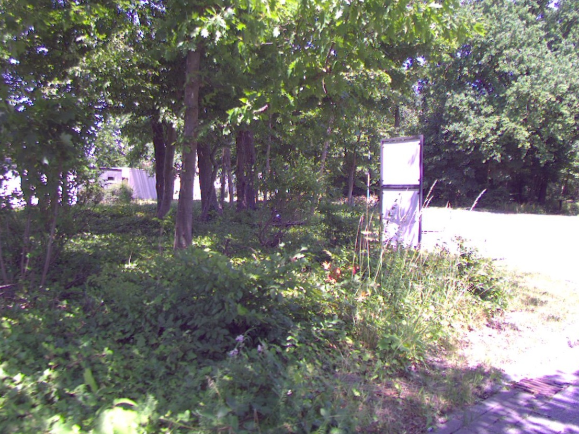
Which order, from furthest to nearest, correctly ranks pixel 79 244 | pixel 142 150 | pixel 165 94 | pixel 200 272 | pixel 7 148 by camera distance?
pixel 142 150 > pixel 165 94 > pixel 79 244 > pixel 200 272 > pixel 7 148

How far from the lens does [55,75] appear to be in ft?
34.1

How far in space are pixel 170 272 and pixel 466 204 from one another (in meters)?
39.3

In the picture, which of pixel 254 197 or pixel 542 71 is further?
pixel 542 71

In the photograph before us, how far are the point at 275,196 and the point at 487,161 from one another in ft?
113

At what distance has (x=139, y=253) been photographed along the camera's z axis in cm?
843

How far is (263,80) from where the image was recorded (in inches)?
323

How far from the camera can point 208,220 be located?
16.4 m

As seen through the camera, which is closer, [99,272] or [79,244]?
[99,272]

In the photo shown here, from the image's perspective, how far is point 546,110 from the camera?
3504 centimetres

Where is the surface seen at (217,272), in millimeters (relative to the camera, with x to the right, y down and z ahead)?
(-959, 698, 6733)

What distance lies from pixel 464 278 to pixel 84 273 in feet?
14.8

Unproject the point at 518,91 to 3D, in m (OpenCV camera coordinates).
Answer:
(14.34, -7.74, 35.21)

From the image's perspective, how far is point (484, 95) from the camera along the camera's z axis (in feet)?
126

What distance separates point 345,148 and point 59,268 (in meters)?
20.5

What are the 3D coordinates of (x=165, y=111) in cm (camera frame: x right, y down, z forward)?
(-257, -210, 1043)

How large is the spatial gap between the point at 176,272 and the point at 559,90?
37695 millimetres

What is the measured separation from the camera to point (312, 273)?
715 cm

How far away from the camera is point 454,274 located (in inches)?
249

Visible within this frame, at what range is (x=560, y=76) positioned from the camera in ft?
112

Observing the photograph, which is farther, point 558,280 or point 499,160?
point 499,160

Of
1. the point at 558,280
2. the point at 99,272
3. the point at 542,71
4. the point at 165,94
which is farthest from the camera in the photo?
the point at 542,71

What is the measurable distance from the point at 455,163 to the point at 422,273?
38991 mm
